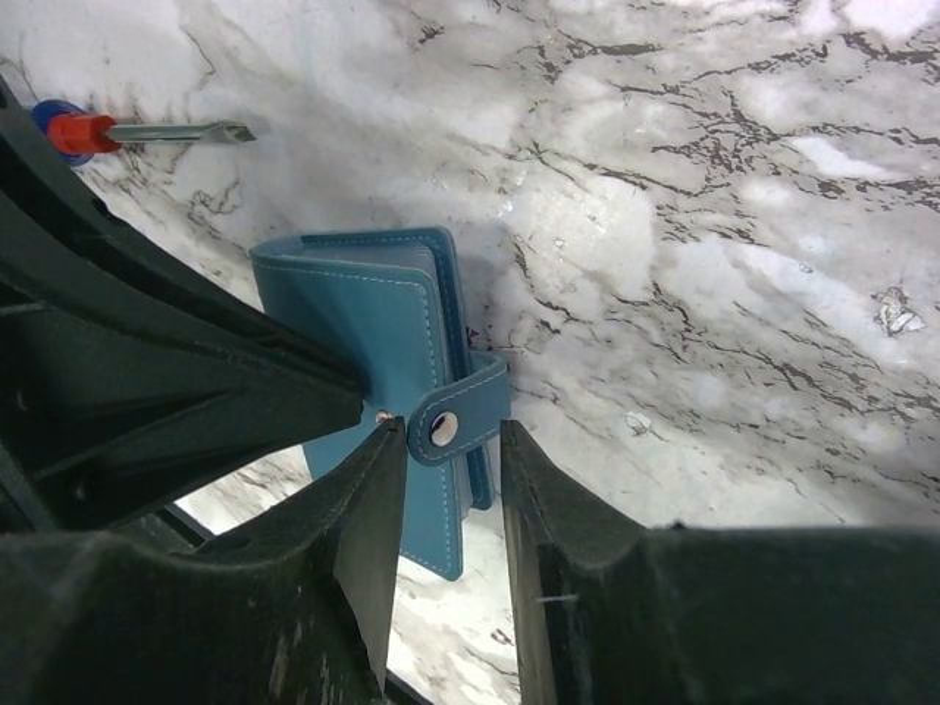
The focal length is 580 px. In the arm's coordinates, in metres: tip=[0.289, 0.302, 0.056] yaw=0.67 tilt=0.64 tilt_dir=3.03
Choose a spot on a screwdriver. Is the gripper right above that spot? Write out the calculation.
Screwdriver: pixel (103, 132)
Going straight down, the gripper lands at: (473, 411)
Offset right in the image ≈ -0.155 m
Offset up in the image ≈ 0.069 m
Image right, in the arm's axes = (cos(yaw), sin(yaw)) = (cos(0.67), sin(0.67)) = (0.784, 0.621)
Image up, in the arm's axes = (-sin(yaw), cos(yaw)) = (-0.621, 0.784)
Move = offset right × image right + offset up × image up = -0.155 × (0.784, 0.621) + 0.069 × (-0.621, 0.784) = (-0.164, -0.042) m
Goal = tip + move = (0.289, 0.302) + (-0.164, -0.042) = (0.125, 0.260) m
Distance to move = √((-0.164)² + (-0.042)²) = 0.169 m
Lined up (within 0.02 m)? 0.169 ≥ 0.02, so no
